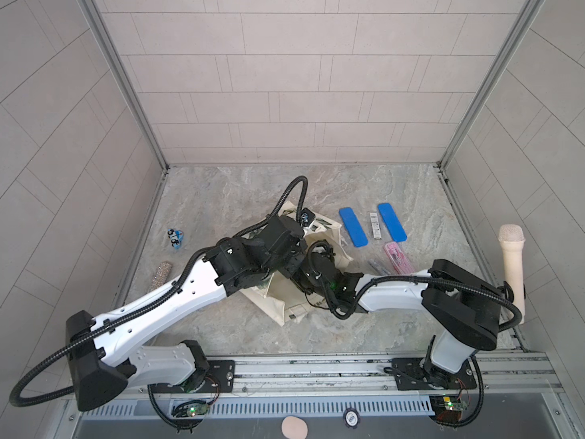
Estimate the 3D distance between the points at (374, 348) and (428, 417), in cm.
17.5
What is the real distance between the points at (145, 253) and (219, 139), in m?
0.486
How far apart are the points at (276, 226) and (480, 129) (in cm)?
90.1
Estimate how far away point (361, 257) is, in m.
0.956
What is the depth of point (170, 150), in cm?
119.1
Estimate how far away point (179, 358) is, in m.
0.590
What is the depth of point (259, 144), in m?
1.173
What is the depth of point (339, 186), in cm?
114.3
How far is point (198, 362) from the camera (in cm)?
63.3
